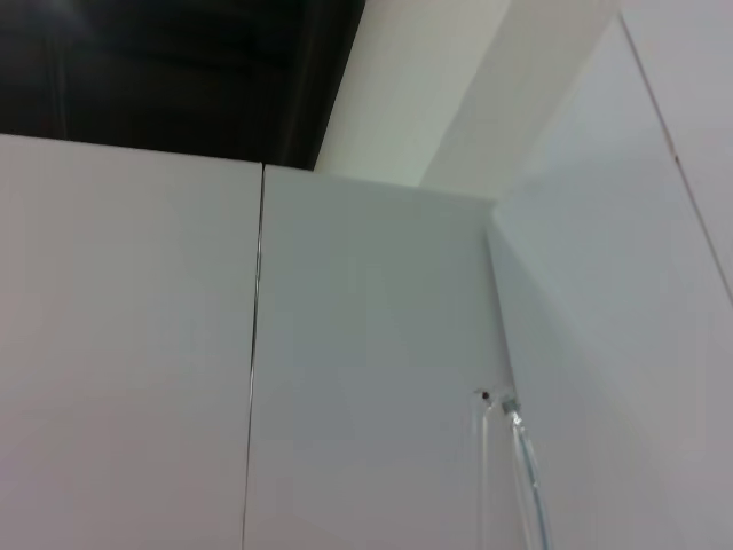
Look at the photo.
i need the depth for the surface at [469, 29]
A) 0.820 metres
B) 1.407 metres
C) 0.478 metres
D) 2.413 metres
B
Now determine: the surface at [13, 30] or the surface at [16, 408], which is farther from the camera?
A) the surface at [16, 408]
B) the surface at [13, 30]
B
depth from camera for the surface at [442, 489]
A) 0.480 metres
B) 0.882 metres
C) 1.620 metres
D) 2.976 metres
B
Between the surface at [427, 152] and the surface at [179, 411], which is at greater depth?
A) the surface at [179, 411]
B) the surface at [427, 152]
B
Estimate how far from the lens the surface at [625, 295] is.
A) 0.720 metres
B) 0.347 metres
A
